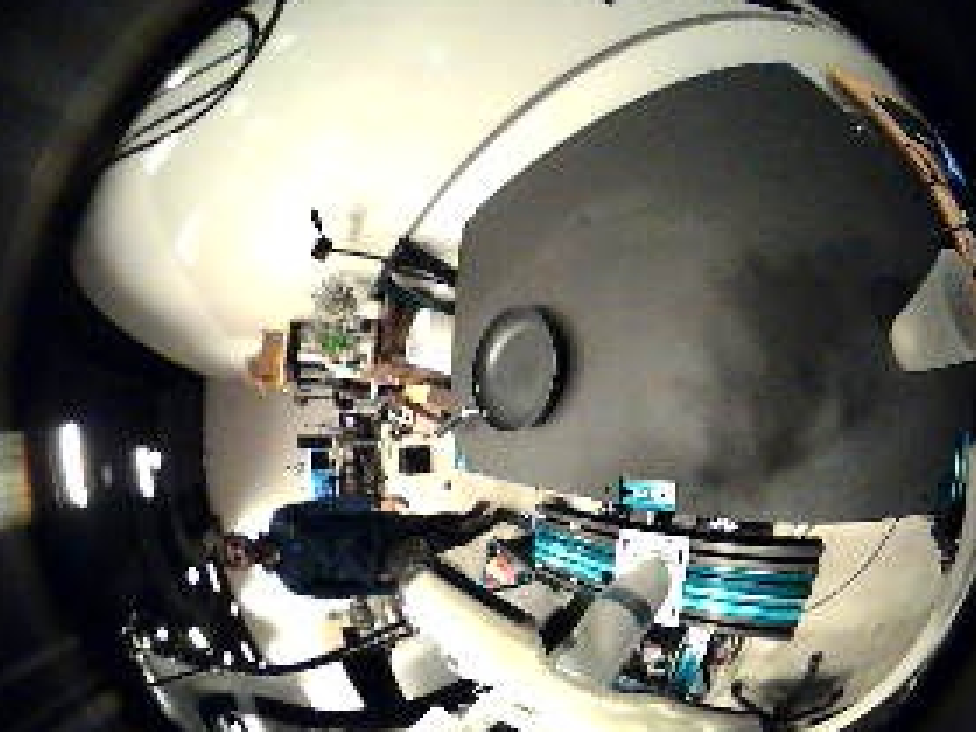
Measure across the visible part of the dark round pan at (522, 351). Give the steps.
Physical size ≈ 25.5 cm
Edge pixels: (519, 309), (519, 425)
Size in pixels = 425 - 309 = 116 px
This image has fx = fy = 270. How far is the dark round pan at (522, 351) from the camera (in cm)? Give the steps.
Distance from the camera = focal length × physical size / size in pixels = 270 × 25.5 / 116 = 59.4 cm
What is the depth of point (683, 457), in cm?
34.1
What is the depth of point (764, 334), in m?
0.269
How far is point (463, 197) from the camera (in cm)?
82.0
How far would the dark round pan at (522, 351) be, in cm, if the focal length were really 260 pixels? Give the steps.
Distance from the camera = focal length × physical size / size in pixels = 260 × 25.5 / 116 = 57.2 cm
